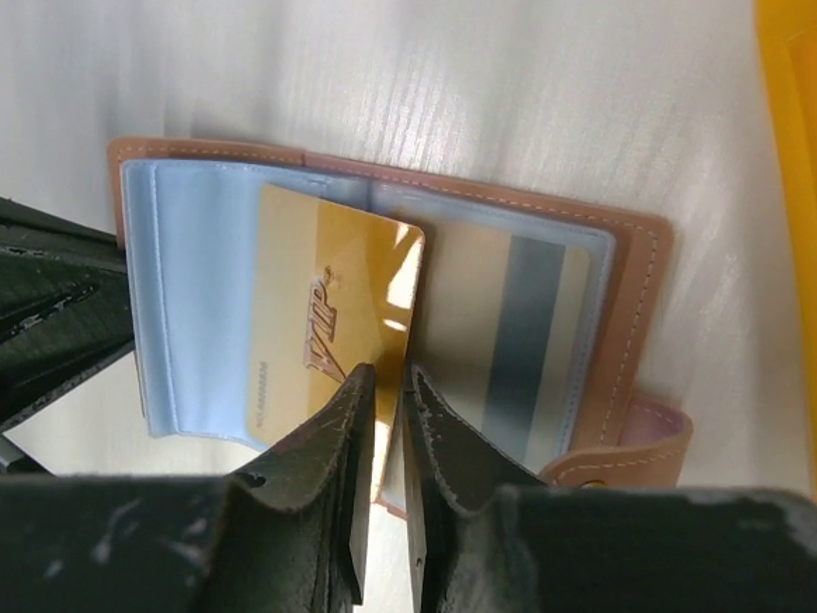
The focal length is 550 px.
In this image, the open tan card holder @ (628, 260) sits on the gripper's right.
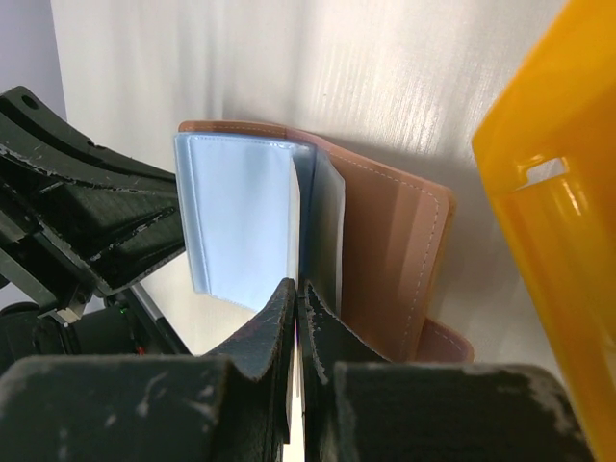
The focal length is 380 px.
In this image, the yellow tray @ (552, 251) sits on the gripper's right.
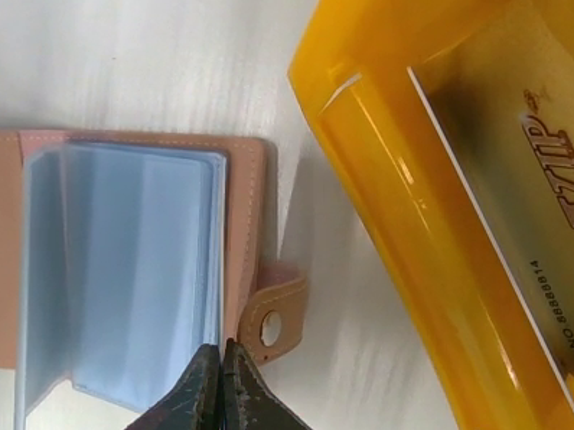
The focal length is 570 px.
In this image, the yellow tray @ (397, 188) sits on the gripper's right.
